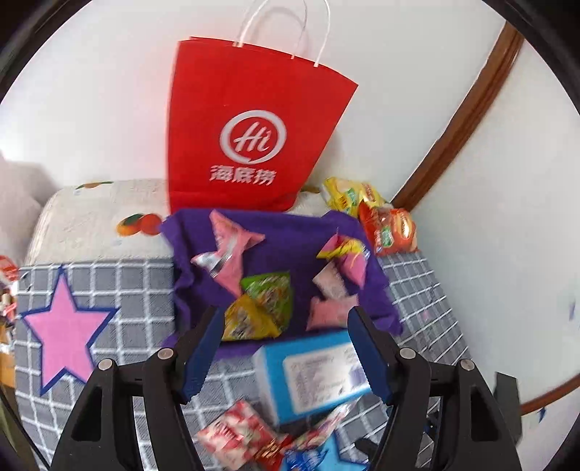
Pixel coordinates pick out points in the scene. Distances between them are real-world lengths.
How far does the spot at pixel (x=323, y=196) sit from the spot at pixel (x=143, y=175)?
about 16 inches

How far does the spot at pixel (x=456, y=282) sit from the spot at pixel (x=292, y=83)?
about 27 inches

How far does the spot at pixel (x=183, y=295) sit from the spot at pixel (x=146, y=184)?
about 10 inches

